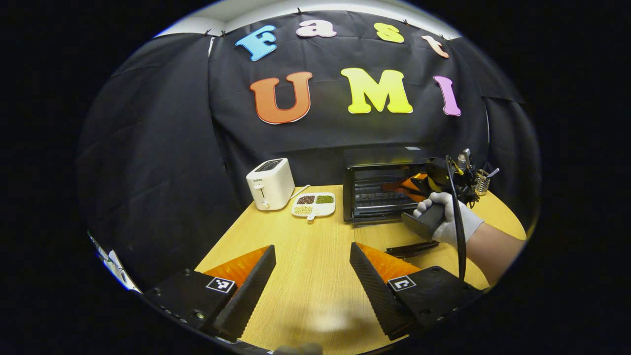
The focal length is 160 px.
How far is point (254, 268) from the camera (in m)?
0.093
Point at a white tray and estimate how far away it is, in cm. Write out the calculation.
Location: (321, 208)
Edge pixels: (292, 206), (334, 206)
Size in pixels = 334 − 292 = 42 px
Physical size ≈ 14.9 cm
Depth = focal length × physical size ÷ size in pixels = 160 × 14.9 ÷ 42 = 56.8 cm
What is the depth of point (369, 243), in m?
0.358
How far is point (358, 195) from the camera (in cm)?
49.7
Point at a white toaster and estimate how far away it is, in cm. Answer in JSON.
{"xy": [270, 179], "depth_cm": 49.8}
